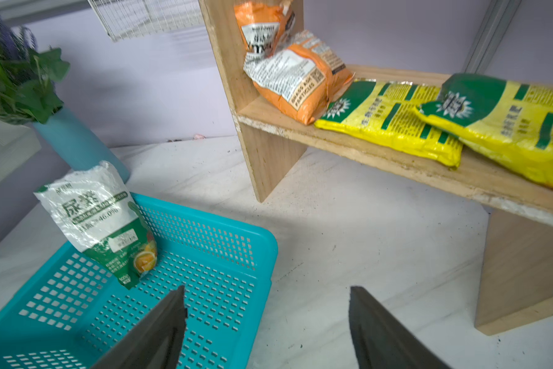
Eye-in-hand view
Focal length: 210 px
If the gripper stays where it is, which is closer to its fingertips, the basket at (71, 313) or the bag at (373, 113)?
bag
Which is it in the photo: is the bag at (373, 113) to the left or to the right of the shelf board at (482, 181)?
left
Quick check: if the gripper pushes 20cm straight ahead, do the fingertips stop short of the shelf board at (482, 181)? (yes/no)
no
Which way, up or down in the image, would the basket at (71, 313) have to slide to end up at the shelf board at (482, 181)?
up
